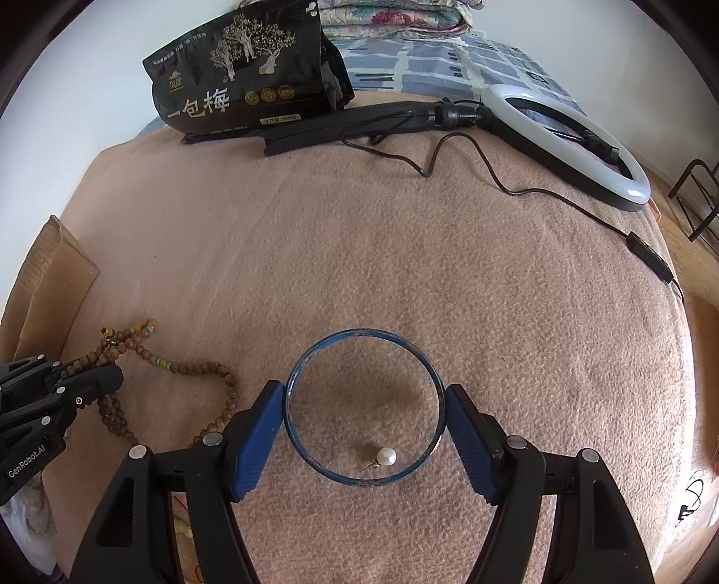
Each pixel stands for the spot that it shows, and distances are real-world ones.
range the point at (264, 127) to the point at (455, 108): 196 mm
the point at (267, 489) → the point at (370, 371) length: 82 mm
which farther the point at (455, 108) or the point at (370, 371): the point at (455, 108)
the point at (208, 249) z distance from camera: 177 mm
